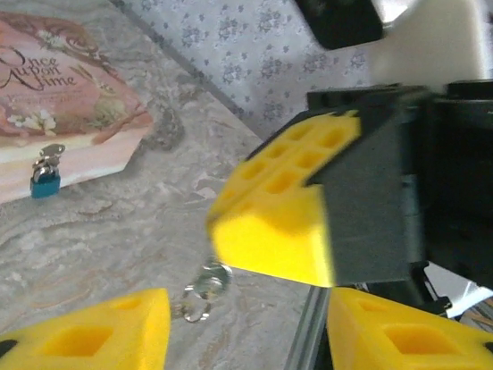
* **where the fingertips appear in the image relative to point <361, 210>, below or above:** Below
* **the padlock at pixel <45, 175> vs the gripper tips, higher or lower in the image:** Higher
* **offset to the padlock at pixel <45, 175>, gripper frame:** Left 0.19 m, then down 0.07 m, then forward 0.22 m
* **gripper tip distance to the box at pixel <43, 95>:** 0.32 m
